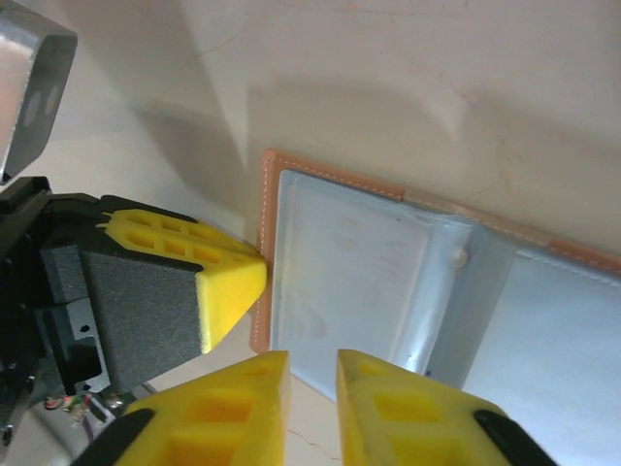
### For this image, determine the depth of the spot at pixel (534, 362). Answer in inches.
4.2 inches

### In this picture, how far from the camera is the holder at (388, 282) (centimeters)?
12.7 centimeters

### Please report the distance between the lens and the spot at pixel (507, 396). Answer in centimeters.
11.4 centimeters

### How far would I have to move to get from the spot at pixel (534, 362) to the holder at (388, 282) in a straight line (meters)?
0.047 meters

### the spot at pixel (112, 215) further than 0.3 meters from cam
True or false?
false

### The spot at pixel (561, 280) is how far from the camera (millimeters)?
96 millimeters

